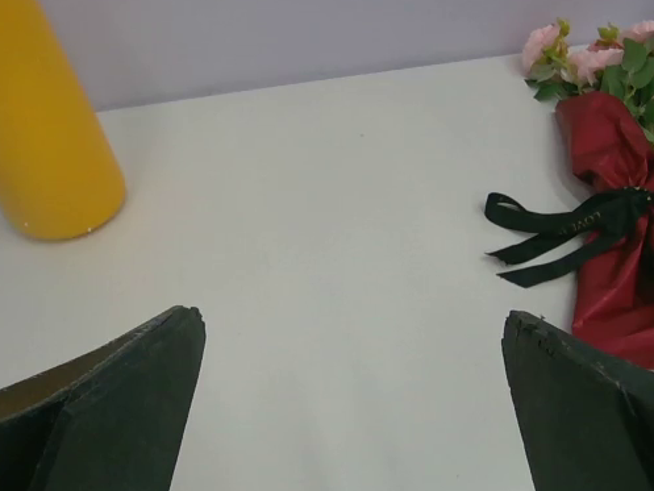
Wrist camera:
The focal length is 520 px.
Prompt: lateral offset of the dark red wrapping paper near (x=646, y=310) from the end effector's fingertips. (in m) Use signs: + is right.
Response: +0.268

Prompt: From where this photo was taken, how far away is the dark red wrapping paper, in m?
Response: 0.475

